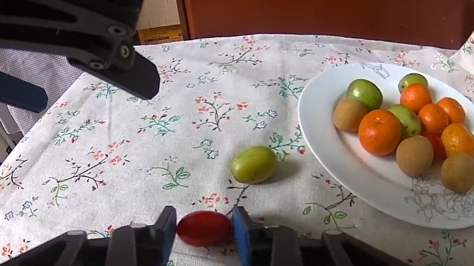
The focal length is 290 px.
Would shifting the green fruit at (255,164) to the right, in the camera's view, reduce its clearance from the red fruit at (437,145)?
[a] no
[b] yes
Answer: [b] yes
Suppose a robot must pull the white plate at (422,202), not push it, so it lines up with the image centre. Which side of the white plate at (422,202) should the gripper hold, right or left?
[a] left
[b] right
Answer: [a] left
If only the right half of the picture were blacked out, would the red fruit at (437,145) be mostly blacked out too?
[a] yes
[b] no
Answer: [a] yes
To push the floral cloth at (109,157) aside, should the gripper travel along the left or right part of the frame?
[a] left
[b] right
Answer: [a] left
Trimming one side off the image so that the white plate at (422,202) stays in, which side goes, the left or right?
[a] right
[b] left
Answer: [b] left
